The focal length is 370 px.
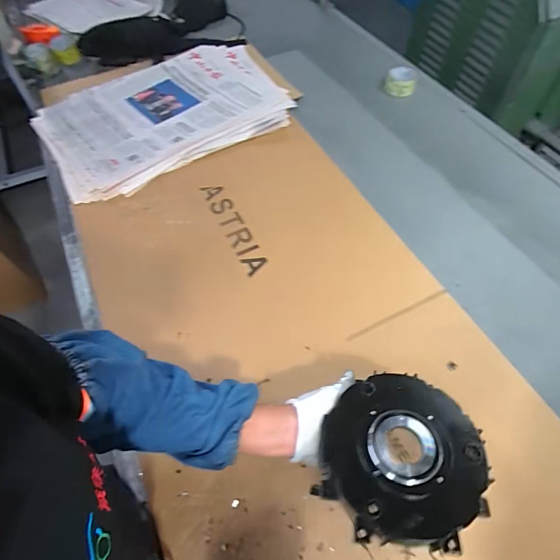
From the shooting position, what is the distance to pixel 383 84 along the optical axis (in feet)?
3.454

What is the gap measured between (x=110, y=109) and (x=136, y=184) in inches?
11.70

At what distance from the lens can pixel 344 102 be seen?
101.7 cm

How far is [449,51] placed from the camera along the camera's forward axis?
1.152 meters

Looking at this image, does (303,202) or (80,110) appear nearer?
(303,202)

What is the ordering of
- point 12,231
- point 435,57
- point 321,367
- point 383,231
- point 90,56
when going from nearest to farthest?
1. point 321,367
2. point 383,231
3. point 90,56
4. point 435,57
5. point 12,231

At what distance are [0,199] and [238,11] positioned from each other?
1292 millimetres

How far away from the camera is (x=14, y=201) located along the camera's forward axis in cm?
162.5

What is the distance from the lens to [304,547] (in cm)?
48.4

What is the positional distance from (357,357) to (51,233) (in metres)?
1.539

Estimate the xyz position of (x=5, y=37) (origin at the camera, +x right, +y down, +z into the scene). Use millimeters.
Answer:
(-719, -636, 948)

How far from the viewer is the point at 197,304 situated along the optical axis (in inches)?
26.95

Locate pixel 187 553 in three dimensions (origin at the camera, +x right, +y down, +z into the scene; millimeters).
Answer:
(-121, 355, 480)

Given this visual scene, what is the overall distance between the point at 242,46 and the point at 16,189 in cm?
123.1

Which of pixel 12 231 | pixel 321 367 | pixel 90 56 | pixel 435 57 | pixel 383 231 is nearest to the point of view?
pixel 321 367

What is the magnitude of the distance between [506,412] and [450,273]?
27.0 cm

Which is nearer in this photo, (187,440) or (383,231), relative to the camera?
(187,440)

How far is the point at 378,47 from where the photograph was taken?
1.178m

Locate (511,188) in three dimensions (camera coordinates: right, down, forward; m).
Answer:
(0.498, -0.197, 0.786)

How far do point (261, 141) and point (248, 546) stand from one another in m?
0.809

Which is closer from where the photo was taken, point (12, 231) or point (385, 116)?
point (385, 116)

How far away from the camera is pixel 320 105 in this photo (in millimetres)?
1035

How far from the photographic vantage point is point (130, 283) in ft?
2.413
